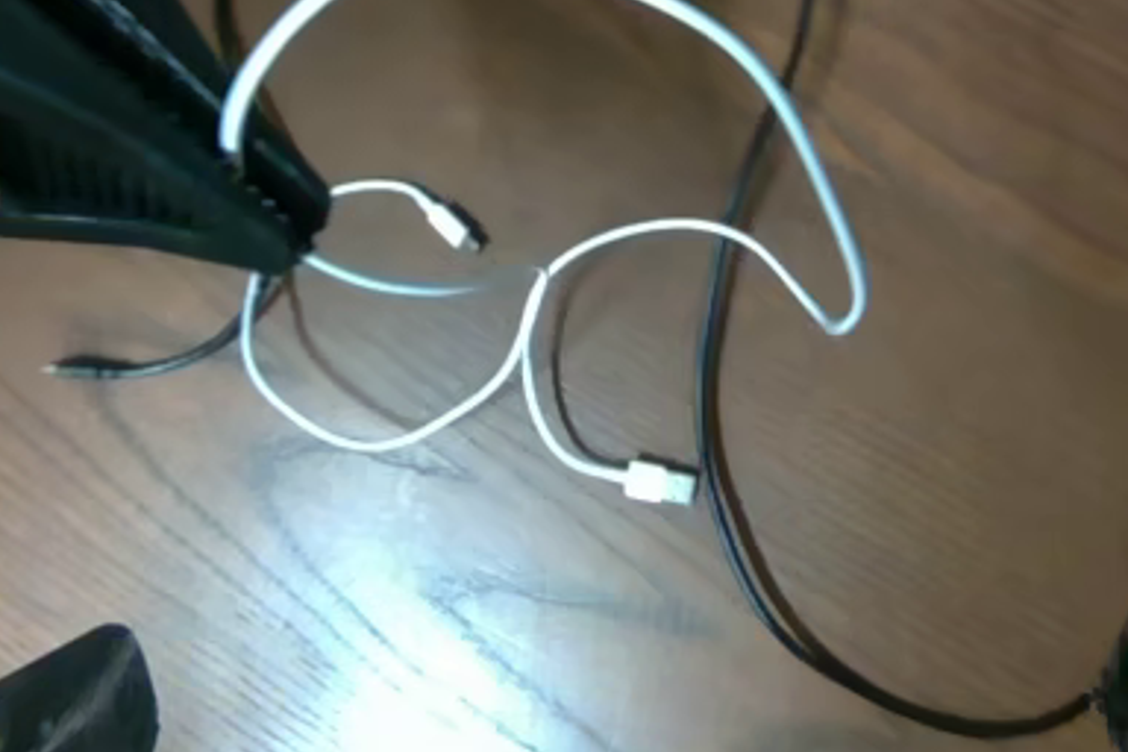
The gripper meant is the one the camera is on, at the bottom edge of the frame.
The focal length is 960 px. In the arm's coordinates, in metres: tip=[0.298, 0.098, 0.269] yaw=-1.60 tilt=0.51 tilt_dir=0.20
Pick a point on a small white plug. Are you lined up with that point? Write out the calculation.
Small white plug: at (656, 486)
Going straight down, the gripper lands at: (696, 501)
Error right in the image ≈ -0.016 m
Error up in the image ≈ 0.006 m
Image right, in the arm's axes = (cos(yaw), sin(yaw)) = (cos(-1.60), sin(-1.60)) = (-0.029, -1.000)
Image up, in the arm's axes = (-sin(yaw), cos(yaw)) = (1.000, -0.029)
Move = error right × image right + error up × image up = -0.016 × (-0.029, -1.000) + 0.006 × (1.000, -0.029) = (0.006, 0.016) m
Goal = tip + move = (0.298, 0.098) + (0.006, 0.016) = (0.304, 0.114) m
Distance to move = √(0.006² + 0.016²) = 0.017 m
Lined up (within 0.02 m)? 0.017 < 0.02, so yes
